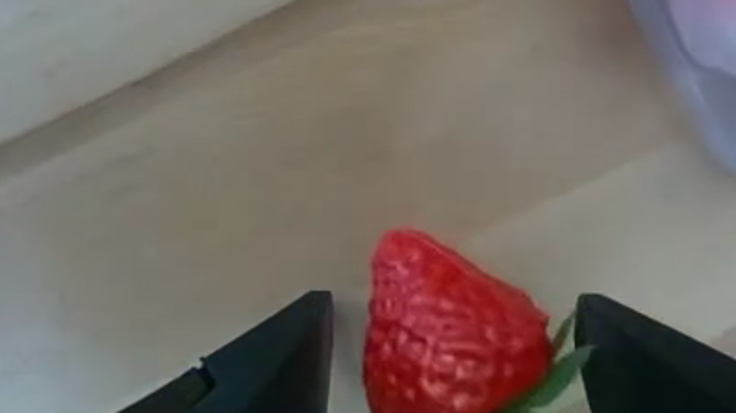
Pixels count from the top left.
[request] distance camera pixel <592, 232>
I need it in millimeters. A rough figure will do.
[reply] 118
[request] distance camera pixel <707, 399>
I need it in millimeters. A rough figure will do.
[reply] 65
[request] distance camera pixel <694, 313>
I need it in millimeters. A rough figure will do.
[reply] 126
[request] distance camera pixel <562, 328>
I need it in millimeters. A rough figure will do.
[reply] 120
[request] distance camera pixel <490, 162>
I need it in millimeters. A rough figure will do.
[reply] 111
